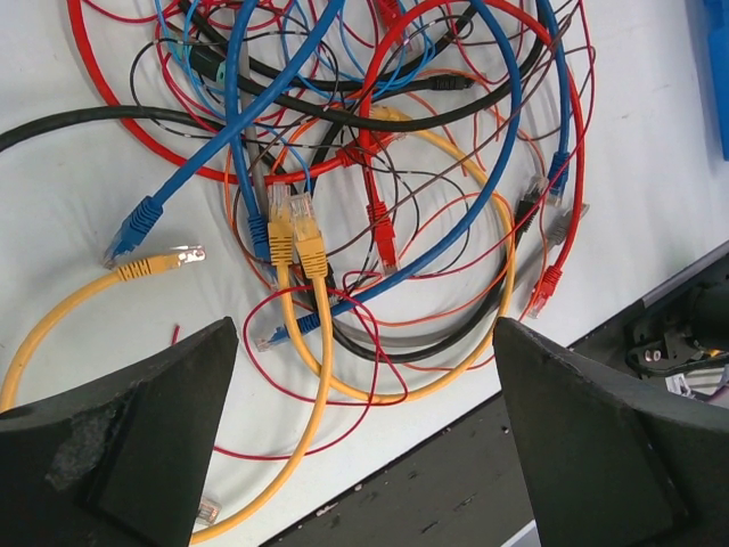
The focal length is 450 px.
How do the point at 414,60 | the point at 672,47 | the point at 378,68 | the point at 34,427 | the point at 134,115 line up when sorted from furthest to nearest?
the point at 672,47 > the point at 414,60 > the point at 378,68 > the point at 134,115 > the point at 34,427

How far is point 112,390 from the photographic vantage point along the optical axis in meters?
0.09

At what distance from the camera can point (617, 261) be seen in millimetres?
398

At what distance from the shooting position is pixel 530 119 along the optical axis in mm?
341

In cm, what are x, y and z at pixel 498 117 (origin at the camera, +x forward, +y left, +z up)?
(32.1, -9.4, 11.5)

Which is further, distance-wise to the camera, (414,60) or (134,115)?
(414,60)

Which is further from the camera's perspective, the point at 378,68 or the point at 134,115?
the point at 378,68

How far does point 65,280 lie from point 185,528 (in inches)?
6.62

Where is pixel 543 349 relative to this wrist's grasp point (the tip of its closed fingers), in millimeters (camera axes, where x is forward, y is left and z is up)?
(-39, -46, 0)

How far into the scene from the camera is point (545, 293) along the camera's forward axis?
34.5 cm

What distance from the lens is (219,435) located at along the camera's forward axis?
0.861 ft

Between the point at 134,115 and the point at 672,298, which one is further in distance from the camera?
the point at 672,298

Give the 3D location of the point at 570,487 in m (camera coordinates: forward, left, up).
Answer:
(0.094, -0.043, -0.045)

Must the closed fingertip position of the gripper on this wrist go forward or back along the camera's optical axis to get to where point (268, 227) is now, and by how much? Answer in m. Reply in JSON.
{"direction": "forward", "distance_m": 0.089}

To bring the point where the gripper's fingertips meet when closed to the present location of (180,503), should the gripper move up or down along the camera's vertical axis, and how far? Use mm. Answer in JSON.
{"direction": "down", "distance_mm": 37}

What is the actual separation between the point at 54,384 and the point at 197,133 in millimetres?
149

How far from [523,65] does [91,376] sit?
13.05 inches

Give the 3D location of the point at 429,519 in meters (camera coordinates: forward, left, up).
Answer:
(0.330, -0.046, -0.181)

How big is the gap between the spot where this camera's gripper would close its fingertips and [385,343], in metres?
0.15

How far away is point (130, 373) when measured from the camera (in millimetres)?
97

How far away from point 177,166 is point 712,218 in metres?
0.50

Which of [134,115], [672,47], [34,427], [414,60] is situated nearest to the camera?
[34,427]

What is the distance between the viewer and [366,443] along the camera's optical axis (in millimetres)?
305

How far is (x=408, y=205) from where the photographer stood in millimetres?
303

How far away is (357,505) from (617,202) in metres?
0.33

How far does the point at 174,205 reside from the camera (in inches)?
9.50

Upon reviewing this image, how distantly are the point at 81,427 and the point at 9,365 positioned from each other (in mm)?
196
